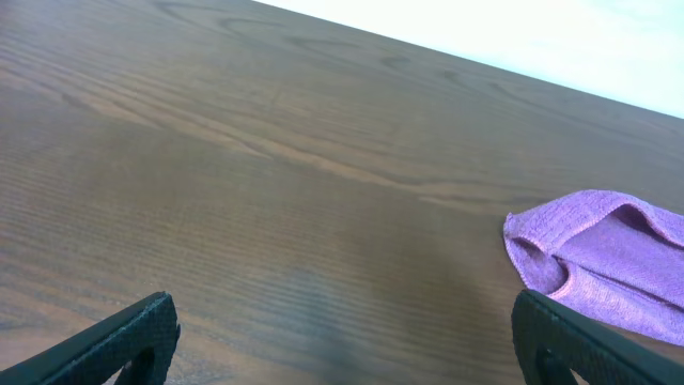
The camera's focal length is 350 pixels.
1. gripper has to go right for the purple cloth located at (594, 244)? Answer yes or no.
yes
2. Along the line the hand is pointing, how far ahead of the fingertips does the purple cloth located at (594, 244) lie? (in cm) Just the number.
16.5
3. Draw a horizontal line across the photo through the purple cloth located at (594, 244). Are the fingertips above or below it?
below
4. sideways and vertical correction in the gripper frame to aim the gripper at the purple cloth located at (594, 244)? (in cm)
right by 20.7, down by 8.4
